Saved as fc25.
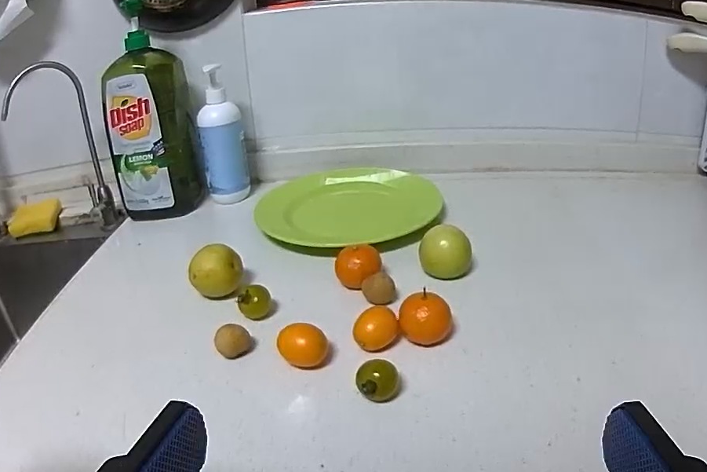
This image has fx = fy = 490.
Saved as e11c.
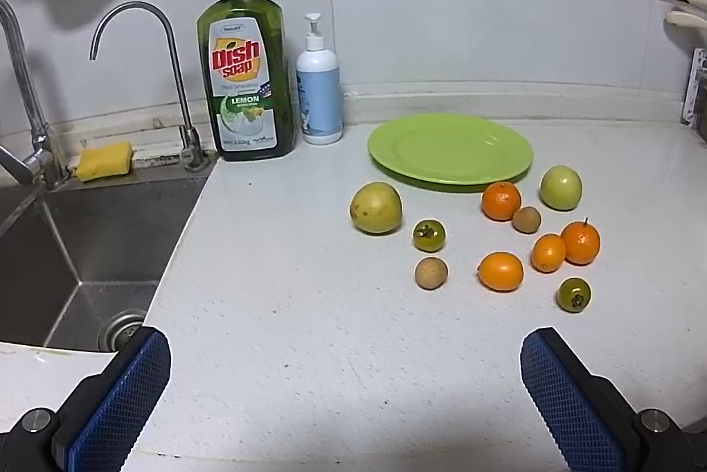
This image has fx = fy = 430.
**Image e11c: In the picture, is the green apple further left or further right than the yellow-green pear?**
Right

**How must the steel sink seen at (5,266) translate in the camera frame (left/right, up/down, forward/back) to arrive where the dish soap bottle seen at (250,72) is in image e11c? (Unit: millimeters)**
Right 393 millimetres, up 259 millimetres and forward 24 millimetres

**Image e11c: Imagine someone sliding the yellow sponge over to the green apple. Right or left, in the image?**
Right

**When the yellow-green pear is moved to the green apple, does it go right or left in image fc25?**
Right

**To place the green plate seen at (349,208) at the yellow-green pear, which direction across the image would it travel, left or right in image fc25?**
Left

